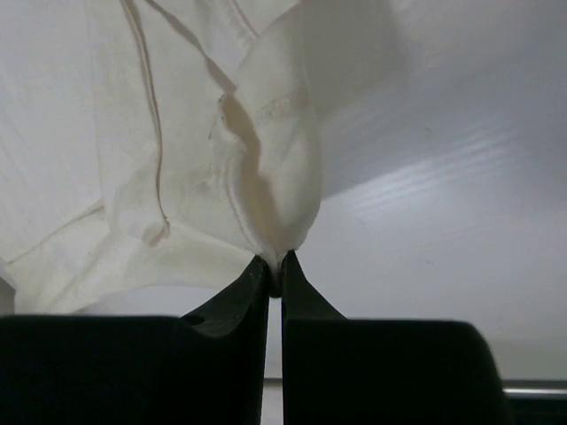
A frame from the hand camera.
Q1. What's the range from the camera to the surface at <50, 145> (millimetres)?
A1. approximately 314 millimetres

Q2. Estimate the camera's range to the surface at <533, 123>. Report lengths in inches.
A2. approximately 6 inches

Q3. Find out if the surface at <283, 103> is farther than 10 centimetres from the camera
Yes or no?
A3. yes

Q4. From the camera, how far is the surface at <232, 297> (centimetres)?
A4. approximately 9 centimetres

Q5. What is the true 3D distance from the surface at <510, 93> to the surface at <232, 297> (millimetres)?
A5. approximately 140 millimetres

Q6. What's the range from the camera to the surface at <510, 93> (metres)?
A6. approximately 0.14 metres

